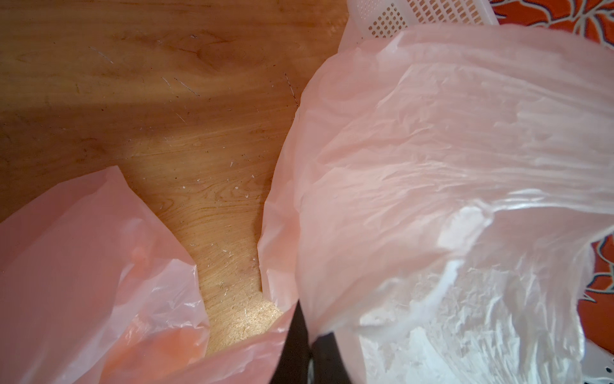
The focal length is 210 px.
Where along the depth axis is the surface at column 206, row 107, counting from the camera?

~0.285 metres

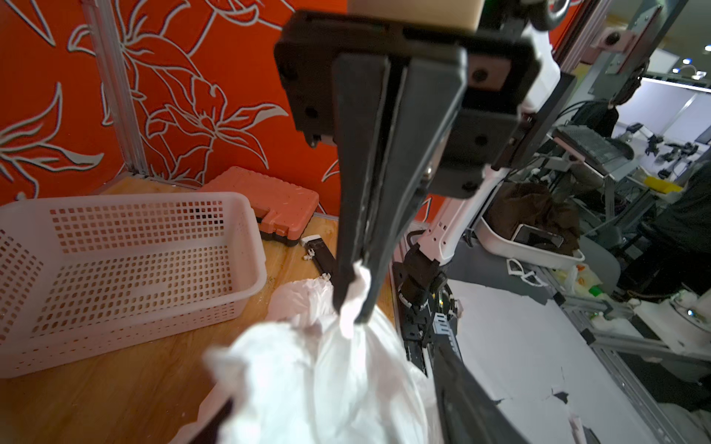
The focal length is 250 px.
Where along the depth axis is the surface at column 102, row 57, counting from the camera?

~0.563 metres

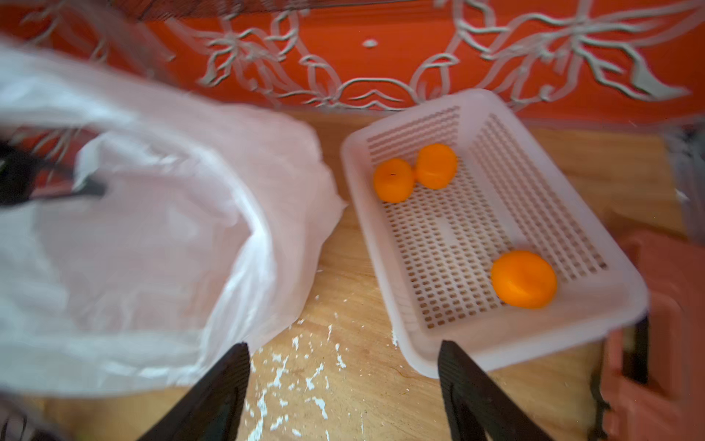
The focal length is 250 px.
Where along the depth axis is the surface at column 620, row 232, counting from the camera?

~0.368 metres

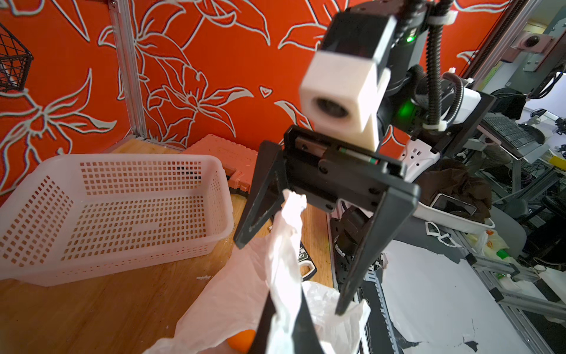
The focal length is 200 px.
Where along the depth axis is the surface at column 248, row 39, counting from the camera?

~0.585 metres

